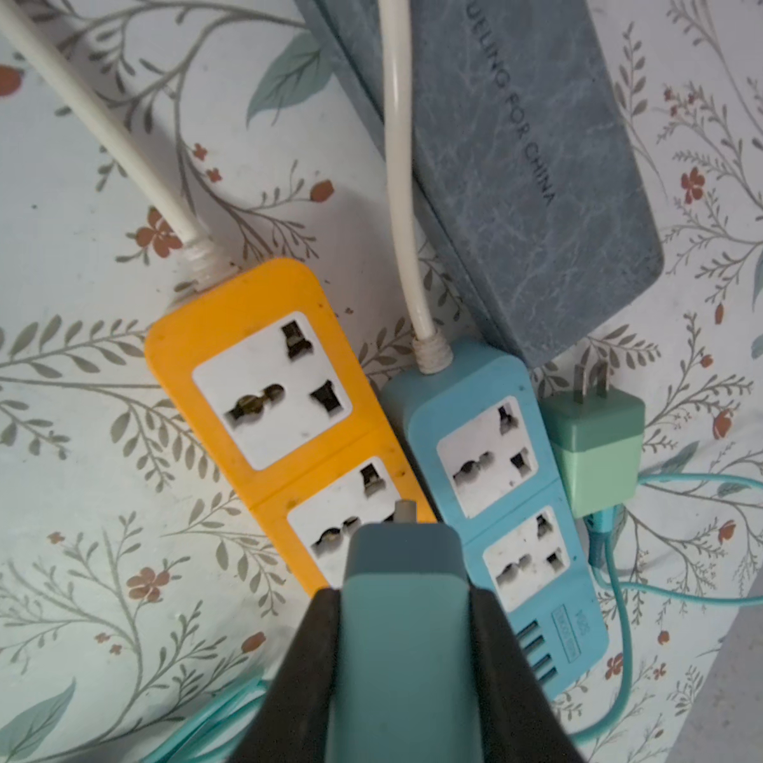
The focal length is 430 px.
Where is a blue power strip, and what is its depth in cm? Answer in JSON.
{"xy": [432, 404], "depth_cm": 14.2}
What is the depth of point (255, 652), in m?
0.175
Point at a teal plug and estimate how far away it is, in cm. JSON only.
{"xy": [594, 422], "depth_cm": 17.8}
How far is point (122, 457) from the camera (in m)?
0.142
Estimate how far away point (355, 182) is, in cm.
14.7
